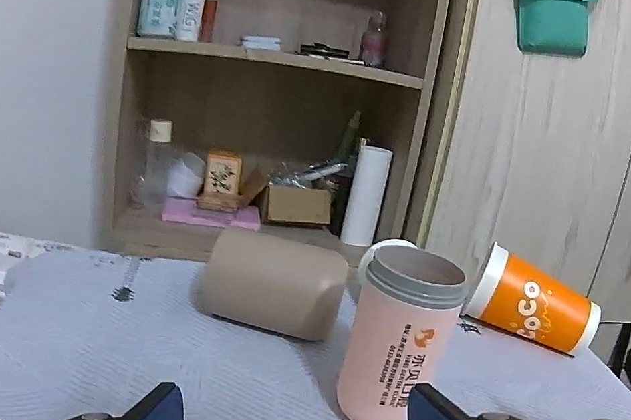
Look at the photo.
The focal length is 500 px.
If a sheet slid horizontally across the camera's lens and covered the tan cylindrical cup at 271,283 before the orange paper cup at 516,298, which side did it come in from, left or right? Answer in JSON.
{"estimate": "left"}
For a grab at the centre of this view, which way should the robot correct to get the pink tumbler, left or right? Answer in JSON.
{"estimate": "right"}
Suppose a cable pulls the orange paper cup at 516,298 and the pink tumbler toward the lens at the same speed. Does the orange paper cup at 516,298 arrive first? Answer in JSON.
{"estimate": "no"}
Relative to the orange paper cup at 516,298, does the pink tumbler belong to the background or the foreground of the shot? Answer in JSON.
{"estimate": "the foreground"}
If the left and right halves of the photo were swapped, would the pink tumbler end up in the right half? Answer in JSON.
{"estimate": "no"}
